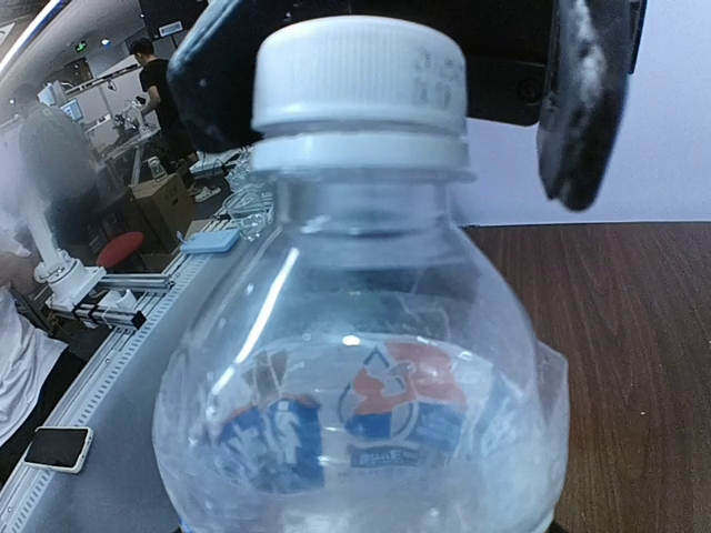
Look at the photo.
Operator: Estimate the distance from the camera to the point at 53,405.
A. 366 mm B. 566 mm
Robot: B
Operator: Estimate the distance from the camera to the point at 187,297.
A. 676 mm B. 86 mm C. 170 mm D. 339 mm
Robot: A
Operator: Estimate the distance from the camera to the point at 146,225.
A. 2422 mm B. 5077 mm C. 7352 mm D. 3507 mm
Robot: A
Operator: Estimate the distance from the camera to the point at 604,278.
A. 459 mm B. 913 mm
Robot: A
